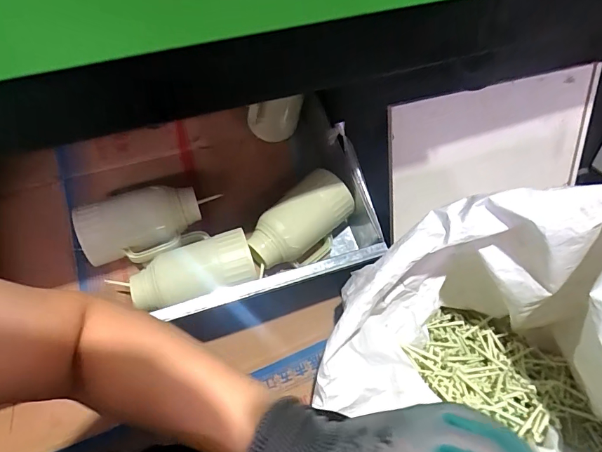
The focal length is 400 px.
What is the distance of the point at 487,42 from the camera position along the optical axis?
0.688 meters

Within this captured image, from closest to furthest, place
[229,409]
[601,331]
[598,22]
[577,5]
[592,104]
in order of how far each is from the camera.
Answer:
1. [229,409]
2. [601,331]
3. [577,5]
4. [598,22]
5. [592,104]

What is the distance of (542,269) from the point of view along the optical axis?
0.734 m

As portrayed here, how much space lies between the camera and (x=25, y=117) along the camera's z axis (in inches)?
21.85

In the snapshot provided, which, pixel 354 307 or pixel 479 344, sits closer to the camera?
pixel 354 307

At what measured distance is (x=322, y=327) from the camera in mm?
979

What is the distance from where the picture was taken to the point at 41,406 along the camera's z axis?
2.934 ft

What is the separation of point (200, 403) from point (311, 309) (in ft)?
2.369

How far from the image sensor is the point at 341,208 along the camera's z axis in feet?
2.953

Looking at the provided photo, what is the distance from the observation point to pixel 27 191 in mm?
1015

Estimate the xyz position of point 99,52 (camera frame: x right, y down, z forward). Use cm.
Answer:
(-20.3, -17.5, 40.1)

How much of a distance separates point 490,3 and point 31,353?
2.294 ft

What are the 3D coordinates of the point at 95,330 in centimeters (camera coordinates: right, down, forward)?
(-16.3, 8.3, 31.4)

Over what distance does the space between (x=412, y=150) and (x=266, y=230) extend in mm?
395

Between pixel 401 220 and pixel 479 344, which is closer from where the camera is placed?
pixel 479 344

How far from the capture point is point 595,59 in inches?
37.15

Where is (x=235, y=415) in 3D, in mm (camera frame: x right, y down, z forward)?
(-46, 132, 276)

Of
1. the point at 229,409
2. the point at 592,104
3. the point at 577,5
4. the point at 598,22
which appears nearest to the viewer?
the point at 229,409

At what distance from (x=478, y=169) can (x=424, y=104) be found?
0.263 m

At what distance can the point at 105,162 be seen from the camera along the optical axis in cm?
107.7

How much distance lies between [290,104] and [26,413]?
0.922 m

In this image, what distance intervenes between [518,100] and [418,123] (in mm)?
251

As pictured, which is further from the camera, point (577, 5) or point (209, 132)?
point (209, 132)
